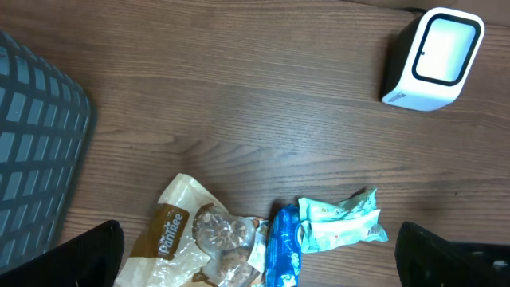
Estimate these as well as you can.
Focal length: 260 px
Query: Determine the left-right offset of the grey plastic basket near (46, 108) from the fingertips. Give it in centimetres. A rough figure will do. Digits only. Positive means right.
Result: -22
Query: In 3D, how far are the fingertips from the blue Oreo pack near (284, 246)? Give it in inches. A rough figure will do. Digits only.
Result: 11
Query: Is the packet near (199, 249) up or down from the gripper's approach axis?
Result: down
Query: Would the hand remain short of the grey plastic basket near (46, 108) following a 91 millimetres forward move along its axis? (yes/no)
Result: yes
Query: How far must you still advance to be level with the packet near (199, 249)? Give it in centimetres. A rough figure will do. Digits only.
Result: 18
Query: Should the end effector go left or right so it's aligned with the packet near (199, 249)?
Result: left
